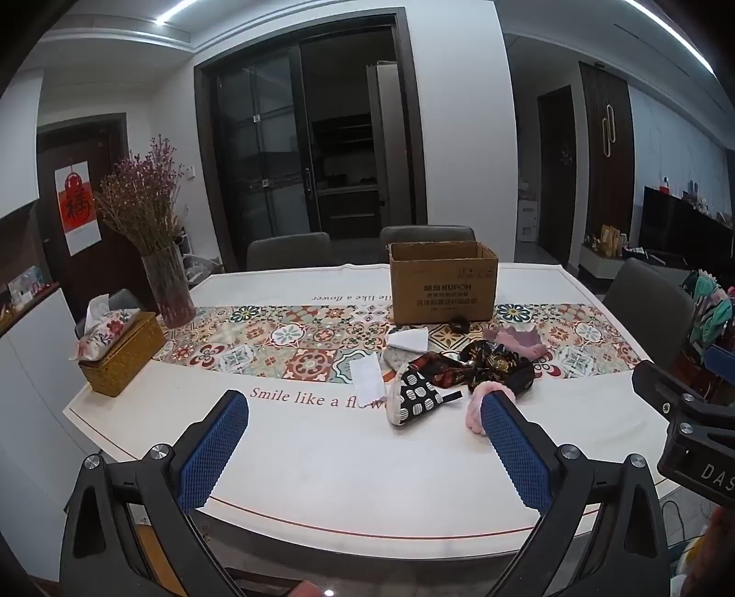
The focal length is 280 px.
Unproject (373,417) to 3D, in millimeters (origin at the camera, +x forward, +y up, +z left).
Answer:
(423, -165, -15)

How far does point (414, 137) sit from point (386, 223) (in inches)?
27.02

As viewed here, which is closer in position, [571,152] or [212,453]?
[212,453]

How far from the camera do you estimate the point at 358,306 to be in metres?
0.740

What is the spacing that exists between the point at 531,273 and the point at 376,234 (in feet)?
9.897

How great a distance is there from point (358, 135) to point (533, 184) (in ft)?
8.248

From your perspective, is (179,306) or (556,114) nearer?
(179,306)

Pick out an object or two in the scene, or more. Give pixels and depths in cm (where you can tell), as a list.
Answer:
- wicker tissue box (121,350)
- pink headband (477,409)
- pouch (416,396): 41.0 cm

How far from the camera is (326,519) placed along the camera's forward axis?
0.278 meters

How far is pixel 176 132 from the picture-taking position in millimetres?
1511

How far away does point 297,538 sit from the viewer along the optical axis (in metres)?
0.253

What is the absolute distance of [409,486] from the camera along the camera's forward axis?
0.312 metres

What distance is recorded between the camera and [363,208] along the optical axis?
140.00 inches

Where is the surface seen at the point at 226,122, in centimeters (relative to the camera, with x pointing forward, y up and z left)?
(157.8, 142.2, 103.5)

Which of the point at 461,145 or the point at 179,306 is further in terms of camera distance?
the point at 461,145

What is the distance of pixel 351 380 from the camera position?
503 mm

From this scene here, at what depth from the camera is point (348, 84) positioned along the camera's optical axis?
276.4 centimetres

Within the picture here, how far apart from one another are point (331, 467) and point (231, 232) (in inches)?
85.57
